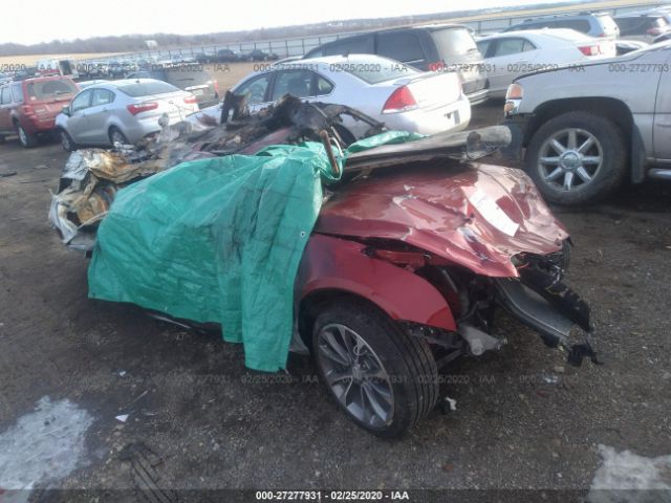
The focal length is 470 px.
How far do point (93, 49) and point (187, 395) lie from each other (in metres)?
92.2

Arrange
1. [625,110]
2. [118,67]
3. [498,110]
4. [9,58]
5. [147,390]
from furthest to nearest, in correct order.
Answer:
1. [9,58]
2. [118,67]
3. [498,110]
4. [625,110]
5. [147,390]

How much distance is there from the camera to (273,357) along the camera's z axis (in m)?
2.57

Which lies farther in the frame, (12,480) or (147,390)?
(147,390)

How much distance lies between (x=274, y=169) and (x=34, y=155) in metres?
12.6

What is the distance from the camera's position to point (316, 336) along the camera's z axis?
258 centimetres

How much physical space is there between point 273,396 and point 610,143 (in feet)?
13.0

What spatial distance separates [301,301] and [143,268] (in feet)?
4.23

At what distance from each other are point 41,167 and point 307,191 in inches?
424

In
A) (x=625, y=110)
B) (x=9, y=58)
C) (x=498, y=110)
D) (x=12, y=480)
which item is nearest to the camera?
(x=12, y=480)

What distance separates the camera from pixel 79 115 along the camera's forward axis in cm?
1083

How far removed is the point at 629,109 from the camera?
4406 millimetres

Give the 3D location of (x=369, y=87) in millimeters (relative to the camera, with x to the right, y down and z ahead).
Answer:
(446, -2149, 6191)

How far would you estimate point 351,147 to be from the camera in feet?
11.0

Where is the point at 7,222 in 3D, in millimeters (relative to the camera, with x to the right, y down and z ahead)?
(-4840, -426, 6984)

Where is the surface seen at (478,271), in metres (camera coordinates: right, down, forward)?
(0.62, 0.09, 2.03)

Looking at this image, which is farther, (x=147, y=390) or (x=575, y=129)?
(x=575, y=129)

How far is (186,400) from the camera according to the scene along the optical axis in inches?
116

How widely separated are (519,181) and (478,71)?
6451mm

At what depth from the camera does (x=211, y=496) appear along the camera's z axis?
2.29 meters

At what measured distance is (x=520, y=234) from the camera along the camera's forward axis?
2.59 m

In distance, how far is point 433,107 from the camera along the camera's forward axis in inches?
241
